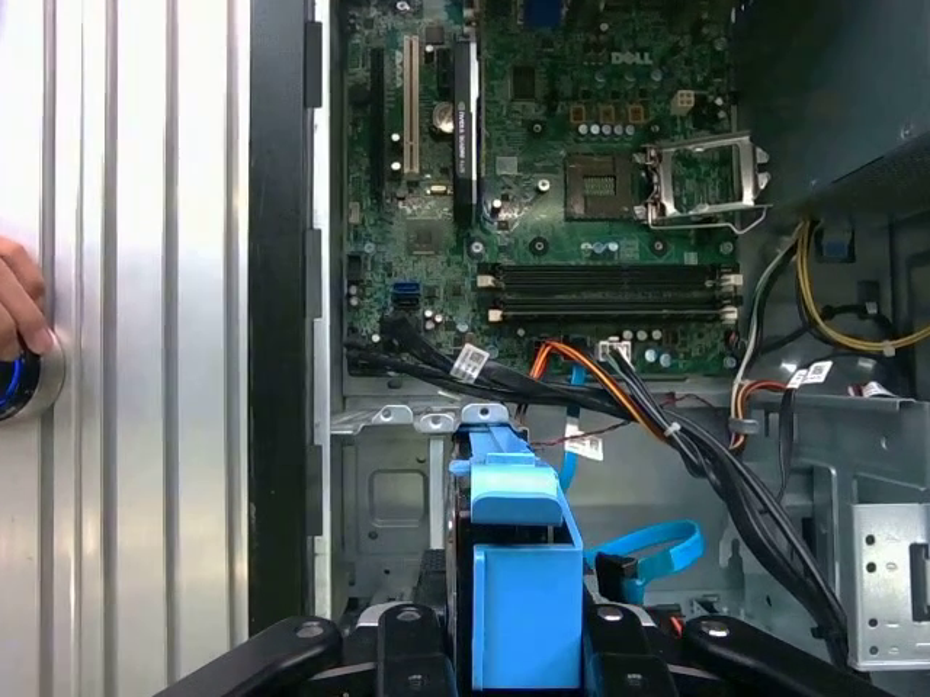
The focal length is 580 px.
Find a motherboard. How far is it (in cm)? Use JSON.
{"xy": [515, 124], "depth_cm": 36.2}
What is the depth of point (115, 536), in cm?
36.6
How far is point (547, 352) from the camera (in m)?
0.323
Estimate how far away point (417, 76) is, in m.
0.349
